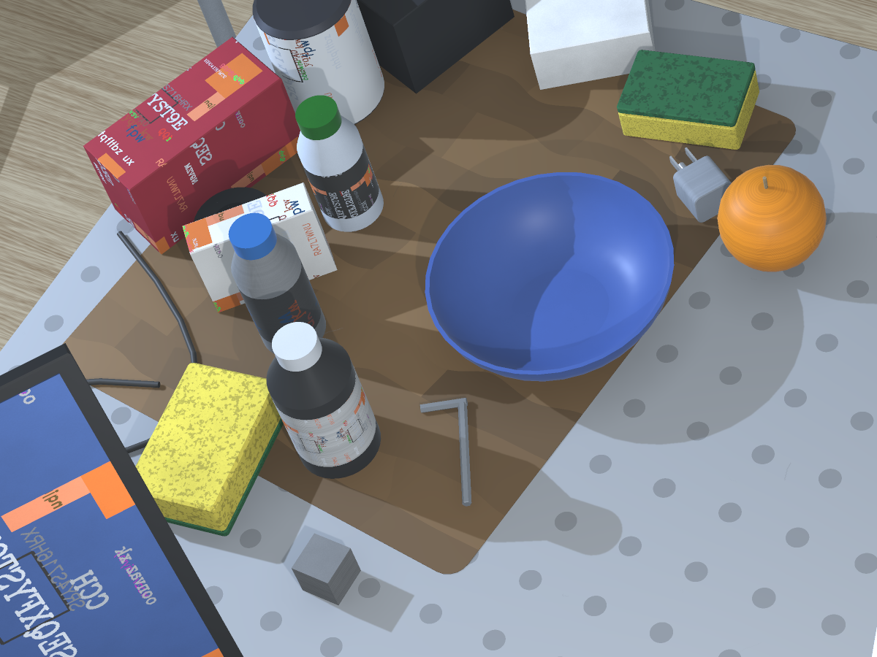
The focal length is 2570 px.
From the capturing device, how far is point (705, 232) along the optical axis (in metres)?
1.782

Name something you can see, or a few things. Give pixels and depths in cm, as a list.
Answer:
- bottle (321, 402): 166.0 cm
- charger (700, 186): 177.2 cm

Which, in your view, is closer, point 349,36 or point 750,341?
point 750,341

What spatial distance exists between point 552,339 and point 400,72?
0.277 metres

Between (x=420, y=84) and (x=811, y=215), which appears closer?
(x=811, y=215)

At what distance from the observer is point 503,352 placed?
5.737ft

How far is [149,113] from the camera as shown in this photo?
185.8cm

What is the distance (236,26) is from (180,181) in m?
1.537

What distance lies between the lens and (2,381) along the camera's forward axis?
1.194 meters

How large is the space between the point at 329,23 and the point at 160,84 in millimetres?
1523

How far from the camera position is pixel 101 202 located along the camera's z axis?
10.568 feet

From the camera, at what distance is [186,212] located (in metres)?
1.868

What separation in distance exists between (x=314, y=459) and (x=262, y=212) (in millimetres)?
188

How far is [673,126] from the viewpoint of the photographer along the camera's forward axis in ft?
5.969

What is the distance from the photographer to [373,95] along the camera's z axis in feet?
6.242

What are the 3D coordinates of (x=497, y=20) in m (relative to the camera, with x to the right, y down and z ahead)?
(0.044, -0.232, 1.929)

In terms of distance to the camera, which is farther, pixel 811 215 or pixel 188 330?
pixel 188 330

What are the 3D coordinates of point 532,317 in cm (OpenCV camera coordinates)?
(6.4, -0.7, 176.6)
